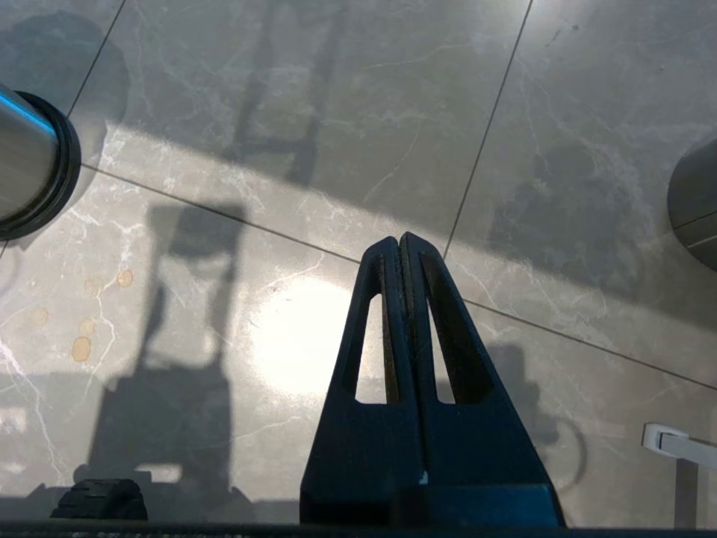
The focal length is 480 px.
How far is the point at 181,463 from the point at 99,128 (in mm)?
502

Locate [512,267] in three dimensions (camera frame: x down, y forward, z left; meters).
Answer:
(-0.002, 0.657, -0.213)

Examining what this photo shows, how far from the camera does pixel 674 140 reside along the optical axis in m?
0.681

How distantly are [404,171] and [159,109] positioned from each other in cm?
38.0

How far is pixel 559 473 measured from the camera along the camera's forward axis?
60.7cm

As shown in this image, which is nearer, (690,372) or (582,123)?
(690,372)

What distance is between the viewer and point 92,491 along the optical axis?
566mm

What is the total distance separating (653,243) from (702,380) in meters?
0.193

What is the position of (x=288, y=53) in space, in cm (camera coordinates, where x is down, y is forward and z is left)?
(-32.7, 72.6, 10.7)

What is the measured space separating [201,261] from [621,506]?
2.118ft

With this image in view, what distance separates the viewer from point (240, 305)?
664 millimetres

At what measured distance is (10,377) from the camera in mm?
659

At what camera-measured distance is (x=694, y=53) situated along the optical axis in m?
0.704

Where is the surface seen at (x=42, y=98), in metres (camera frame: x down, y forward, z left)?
(-0.260, 0.724, 0.481)

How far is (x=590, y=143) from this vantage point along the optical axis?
68.5 cm

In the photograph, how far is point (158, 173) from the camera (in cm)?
70.0

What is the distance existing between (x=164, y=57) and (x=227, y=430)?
56.2cm

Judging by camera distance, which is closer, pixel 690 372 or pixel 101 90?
pixel 690 372

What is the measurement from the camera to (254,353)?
2.139ft

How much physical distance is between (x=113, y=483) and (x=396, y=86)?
660 mm
